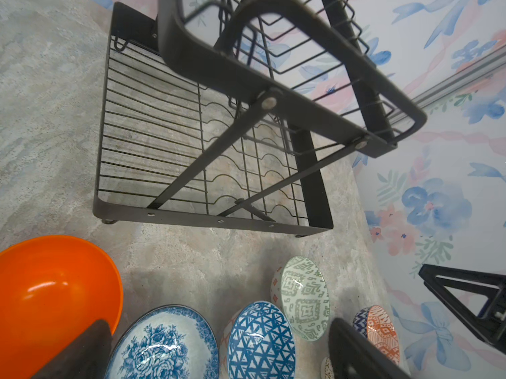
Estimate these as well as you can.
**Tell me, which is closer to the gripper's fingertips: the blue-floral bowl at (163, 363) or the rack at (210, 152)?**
rack

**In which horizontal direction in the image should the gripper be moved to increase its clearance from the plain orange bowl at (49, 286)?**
right

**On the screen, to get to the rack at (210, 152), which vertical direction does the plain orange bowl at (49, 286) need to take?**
up

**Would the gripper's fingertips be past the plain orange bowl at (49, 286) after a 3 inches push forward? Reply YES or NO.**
NO

